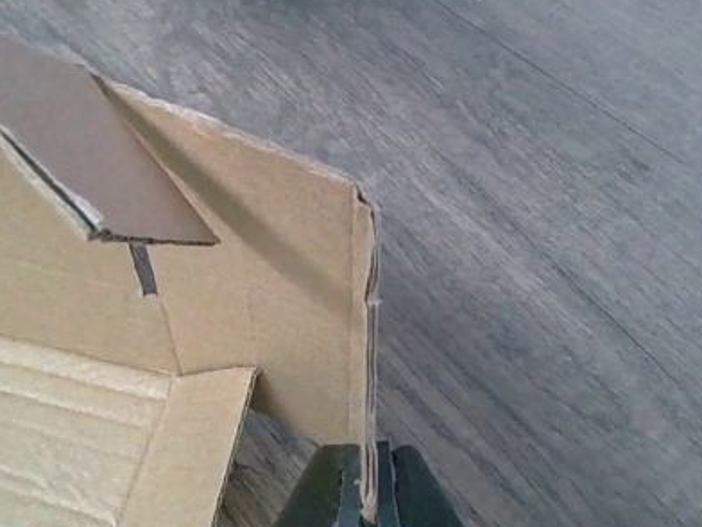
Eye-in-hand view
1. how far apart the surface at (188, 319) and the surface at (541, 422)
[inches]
It comes to 4.1in.
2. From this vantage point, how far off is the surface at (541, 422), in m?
It's about 0.199m away.
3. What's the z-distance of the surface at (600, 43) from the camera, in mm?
303mm.
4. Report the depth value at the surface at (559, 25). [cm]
The surface at (559, 25) sits about 30.9cm away.
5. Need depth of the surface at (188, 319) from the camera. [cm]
Maybe 15.4cm.
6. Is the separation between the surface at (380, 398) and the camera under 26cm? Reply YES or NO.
YES
